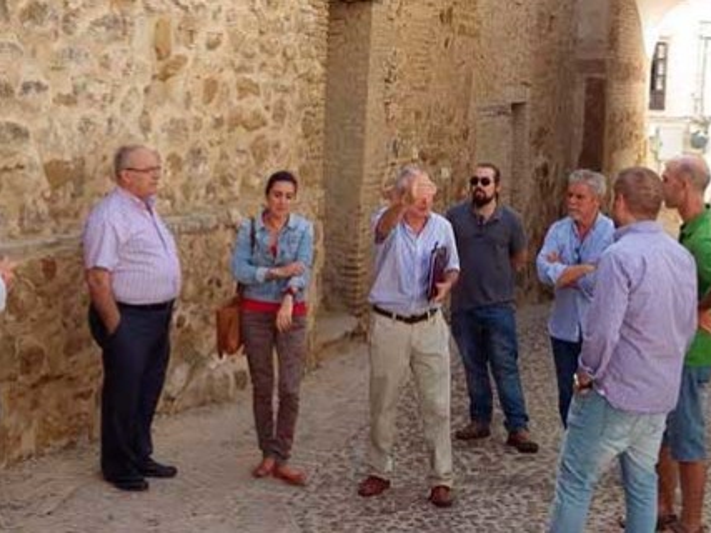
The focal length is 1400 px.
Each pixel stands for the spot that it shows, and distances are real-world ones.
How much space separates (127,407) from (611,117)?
529 inches

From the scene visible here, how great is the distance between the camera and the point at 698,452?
5.83 meters

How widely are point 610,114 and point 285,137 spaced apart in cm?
1042

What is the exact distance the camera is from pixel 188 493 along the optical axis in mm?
6617

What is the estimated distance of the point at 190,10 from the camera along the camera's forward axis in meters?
8.03

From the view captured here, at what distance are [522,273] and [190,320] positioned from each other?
7.56 m

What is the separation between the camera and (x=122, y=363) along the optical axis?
6511mm

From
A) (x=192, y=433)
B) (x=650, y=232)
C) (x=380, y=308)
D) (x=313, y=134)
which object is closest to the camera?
(x=650, y=232)

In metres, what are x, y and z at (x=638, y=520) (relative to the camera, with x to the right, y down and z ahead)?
(1.04, 0.93, 5.10)

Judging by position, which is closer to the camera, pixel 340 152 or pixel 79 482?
pixel 79 482

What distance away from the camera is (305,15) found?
9280 millimetres

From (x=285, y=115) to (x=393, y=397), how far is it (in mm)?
3171

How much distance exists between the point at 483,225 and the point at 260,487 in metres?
2.07

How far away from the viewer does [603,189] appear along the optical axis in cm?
715

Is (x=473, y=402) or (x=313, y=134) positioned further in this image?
(x=313, y=134)

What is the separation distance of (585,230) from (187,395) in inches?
106

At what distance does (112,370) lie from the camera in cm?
654

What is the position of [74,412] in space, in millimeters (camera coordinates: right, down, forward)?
(-1436, 745, 7250)

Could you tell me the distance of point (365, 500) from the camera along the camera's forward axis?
658 centimetres

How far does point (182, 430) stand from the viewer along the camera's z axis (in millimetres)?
7937

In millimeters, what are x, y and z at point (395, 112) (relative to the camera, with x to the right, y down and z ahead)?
(325, -1254, 11413)

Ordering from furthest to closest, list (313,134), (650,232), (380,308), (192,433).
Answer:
(313,134) → (192,433) → (380,308) → (650,232)

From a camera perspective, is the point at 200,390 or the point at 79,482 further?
the point at 200,390
